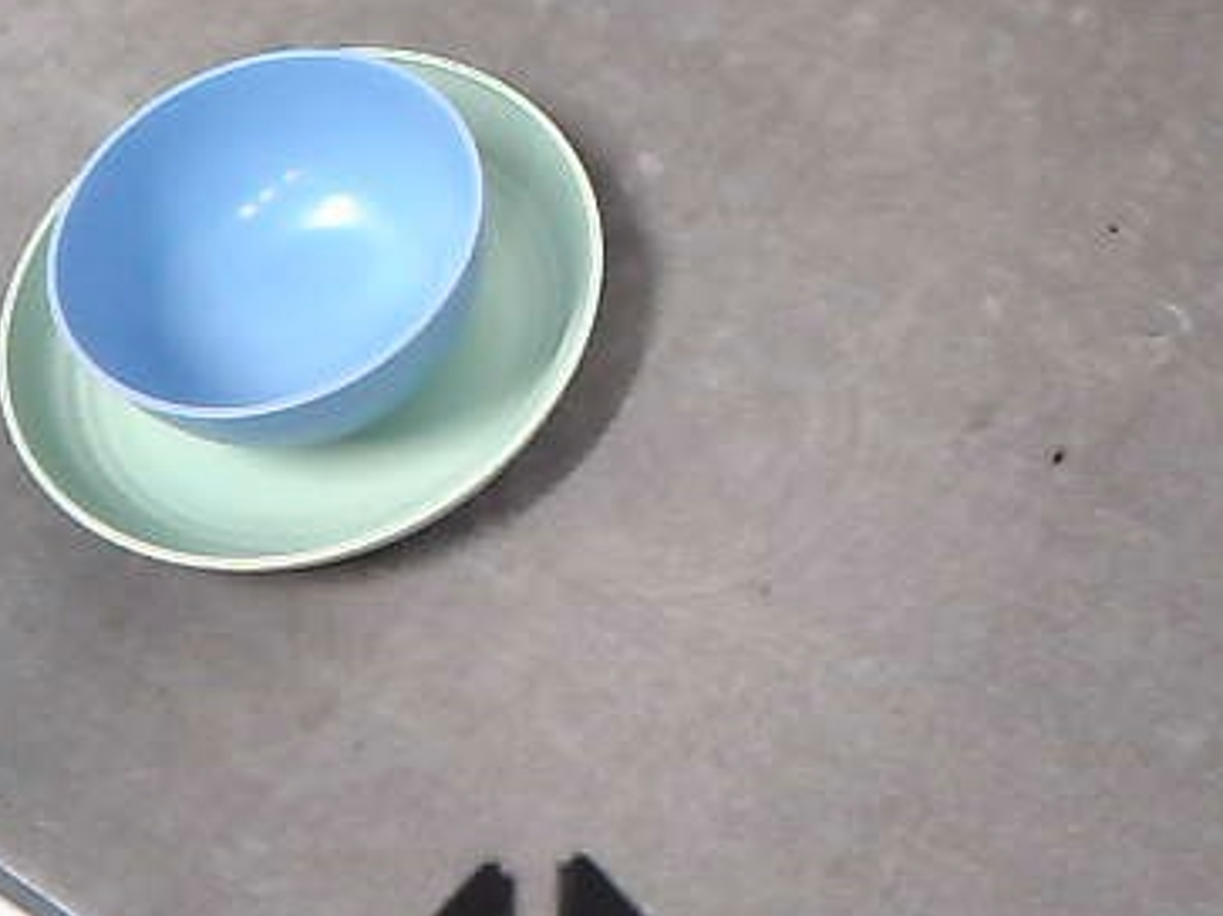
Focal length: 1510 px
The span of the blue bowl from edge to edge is 12.7 cm.
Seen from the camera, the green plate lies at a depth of 47.5 cm.
